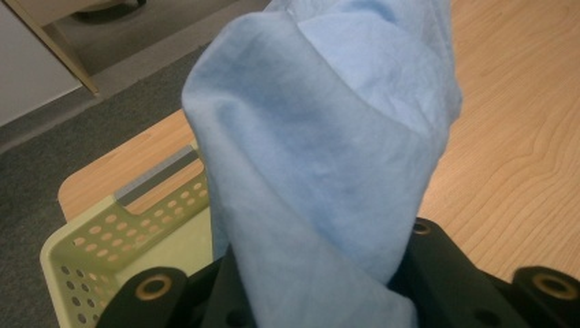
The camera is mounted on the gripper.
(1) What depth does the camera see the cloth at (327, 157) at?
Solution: Around 6.6 centimeters
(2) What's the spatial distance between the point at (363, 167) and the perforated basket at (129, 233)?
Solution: Around 28.3 centimeters
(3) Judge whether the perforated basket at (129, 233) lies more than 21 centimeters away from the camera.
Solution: Yes
